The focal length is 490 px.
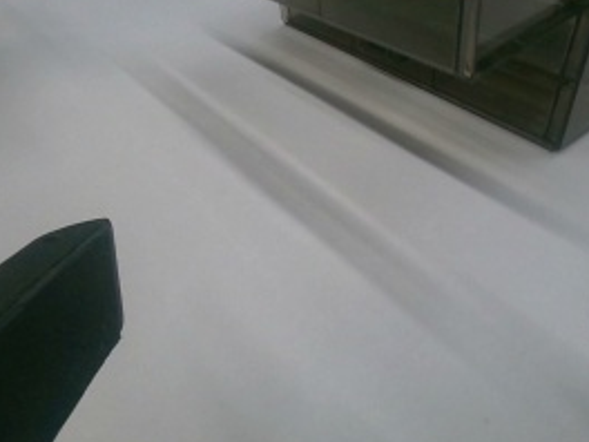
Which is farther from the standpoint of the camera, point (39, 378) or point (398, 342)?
point (398, 342)

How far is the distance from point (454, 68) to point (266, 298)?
0.10 meters

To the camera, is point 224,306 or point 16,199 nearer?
point 224,306

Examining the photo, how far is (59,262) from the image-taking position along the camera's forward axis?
7.2 cm

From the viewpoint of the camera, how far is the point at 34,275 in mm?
68

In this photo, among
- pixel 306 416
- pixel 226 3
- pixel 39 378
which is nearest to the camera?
pixel 39 378

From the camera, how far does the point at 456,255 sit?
7.44 inches

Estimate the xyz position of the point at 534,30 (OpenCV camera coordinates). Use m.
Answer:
(0.087, -0.070, 0.172)

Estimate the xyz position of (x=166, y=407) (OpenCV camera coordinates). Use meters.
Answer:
(-0.041, 0.059, 0.156)

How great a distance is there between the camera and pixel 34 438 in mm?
65

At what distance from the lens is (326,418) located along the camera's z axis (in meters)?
0.15

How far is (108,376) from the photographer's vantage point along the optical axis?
16.7 centimetres

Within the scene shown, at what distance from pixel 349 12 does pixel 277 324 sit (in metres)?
0.12

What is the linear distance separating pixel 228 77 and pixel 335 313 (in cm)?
20.0

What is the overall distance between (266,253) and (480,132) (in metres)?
0.13

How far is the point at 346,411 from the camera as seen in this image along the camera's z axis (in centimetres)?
15.0

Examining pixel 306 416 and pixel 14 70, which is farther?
pixel 14 70

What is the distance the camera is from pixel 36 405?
2.59 inches

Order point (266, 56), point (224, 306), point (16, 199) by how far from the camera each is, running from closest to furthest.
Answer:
1. point (224, 306)
2. point (16, 199)
3. point (266, 56)

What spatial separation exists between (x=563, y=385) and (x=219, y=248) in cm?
13.2

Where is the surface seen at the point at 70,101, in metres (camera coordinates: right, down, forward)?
(-0.144, -0.077, 0.311)

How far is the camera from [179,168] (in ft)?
0.81

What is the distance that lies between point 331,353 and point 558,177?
0.14 meters
